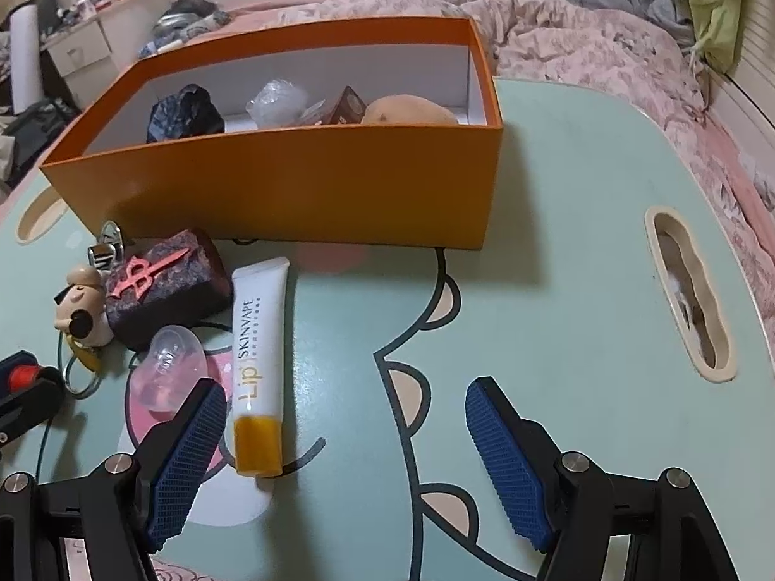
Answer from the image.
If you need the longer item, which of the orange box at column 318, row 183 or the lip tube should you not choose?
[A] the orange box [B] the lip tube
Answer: B
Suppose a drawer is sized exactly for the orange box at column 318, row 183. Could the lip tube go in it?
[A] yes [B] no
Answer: A
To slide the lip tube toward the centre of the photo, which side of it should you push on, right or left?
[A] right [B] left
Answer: B
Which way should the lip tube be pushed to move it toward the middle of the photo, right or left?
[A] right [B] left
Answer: A
